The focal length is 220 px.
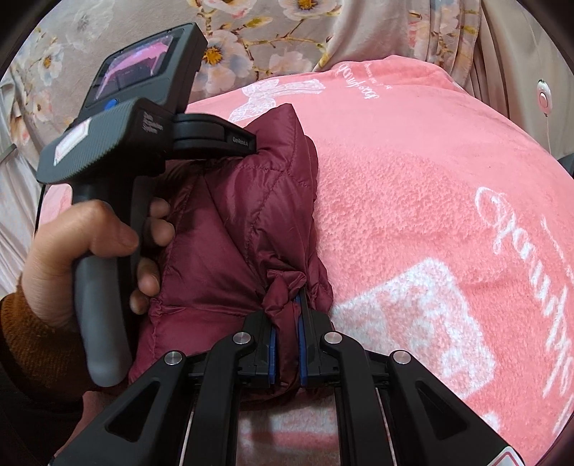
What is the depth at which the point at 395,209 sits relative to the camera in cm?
15.6

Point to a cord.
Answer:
[545, 96]

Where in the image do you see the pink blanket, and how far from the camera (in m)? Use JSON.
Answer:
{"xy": [430, 180], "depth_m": 0.169}

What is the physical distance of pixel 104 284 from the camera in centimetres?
7.6

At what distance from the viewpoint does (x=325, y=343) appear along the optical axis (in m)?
0.07

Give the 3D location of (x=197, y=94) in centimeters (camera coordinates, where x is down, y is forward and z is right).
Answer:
(-46.2, 54.9, -28.4)

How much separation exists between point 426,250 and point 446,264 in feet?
0.06

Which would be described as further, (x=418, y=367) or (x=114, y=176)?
(x=114, y=176)

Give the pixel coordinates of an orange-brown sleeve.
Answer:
(33, 340)

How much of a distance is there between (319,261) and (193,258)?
0.235ft

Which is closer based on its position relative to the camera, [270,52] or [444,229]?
[444,229]

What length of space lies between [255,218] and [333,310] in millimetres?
67

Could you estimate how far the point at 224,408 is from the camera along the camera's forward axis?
46 millimetres

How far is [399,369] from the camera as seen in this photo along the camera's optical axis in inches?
2.34

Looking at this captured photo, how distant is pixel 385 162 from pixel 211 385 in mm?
226

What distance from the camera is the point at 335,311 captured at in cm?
12.1

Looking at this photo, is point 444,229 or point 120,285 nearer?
point 120,285

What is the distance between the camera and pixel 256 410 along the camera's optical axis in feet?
0.31

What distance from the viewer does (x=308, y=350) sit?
0.08 m

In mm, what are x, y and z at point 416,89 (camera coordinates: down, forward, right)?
(-340, 351, 287)
